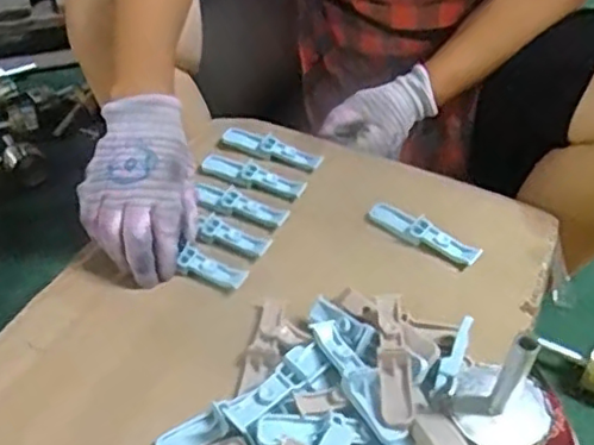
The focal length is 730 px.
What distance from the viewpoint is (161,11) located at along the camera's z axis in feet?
2.134

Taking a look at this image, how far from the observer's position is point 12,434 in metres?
0.465

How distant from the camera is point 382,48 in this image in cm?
84.9

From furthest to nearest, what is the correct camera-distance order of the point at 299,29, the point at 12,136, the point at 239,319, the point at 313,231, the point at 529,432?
the point at 12,136, the point at 299,29, the point at 313,231, the point at 239,319, the point at 529,432

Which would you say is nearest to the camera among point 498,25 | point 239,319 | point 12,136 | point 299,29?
point 239,319

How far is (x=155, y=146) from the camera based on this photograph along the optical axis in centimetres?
54.8

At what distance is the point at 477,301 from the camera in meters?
0.573

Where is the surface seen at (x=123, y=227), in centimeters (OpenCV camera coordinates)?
(-13.0, 0.4, 54.2)

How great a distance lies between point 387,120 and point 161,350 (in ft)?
1.141

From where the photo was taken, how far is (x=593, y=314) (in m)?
1.013

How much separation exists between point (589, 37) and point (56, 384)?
60.0 centimetres

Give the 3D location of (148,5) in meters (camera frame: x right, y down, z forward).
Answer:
(-0.131, -0.192, 0.640)

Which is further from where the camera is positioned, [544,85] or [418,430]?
[544,85]

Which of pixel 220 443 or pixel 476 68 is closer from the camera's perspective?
pixel 220 443

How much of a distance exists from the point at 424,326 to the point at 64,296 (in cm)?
27.4

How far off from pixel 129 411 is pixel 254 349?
97mm

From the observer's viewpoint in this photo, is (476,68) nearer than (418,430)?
No

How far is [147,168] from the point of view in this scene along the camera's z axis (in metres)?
0.543

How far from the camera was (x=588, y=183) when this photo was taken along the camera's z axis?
70.2 centimetres

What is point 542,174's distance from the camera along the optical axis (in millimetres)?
748

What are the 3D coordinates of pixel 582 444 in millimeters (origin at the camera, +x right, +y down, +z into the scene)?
(329, 256, 857)

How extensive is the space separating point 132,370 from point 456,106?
1.568ft

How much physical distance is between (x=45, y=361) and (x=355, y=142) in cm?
37.3
